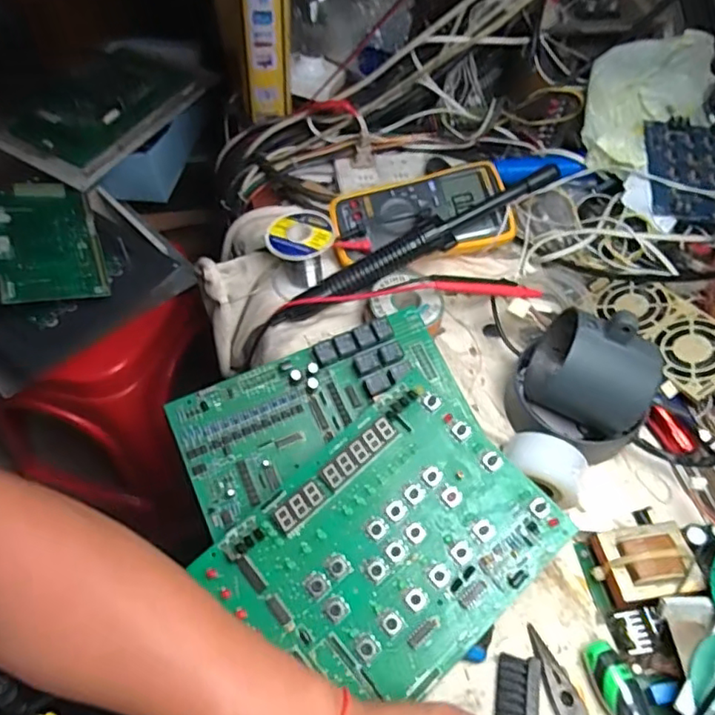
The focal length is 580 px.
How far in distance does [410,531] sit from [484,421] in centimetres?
13.6

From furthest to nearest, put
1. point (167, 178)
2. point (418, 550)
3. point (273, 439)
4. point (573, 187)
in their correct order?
point (167, 178), point (573, 187), point (273, 439), point (418, 550)

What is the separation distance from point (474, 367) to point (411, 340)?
0.072 m

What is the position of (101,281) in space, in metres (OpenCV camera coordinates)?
(-0.317, -0.094, 0.704)

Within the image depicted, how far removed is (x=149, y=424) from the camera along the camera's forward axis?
81.8 cm

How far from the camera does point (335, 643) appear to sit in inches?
15.09

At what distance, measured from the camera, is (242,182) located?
67.4cm

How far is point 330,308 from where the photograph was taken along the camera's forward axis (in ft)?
1.818

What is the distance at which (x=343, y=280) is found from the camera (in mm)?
547

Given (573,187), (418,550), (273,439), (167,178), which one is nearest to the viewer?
(418,550)

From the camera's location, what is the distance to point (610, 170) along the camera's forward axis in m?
0.612

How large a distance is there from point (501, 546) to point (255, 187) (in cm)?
47.6

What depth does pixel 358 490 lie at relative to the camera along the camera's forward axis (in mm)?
423

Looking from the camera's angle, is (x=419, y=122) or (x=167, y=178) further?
(x=167, y=178)

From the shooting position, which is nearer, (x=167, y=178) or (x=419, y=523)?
(x=419, y=523)

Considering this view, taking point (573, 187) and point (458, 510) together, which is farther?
point (573, 187)

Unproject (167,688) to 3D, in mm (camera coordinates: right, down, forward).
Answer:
(-93, 161, 288)

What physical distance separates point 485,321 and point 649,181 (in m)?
0.215

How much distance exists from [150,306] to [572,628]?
620 millimetres

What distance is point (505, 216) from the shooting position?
57.1 cm

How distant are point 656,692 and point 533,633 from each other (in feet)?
0.252

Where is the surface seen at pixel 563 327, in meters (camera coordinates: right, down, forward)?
(0.172, -0.026, 0.495)

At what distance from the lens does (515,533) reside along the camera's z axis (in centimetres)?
40.8
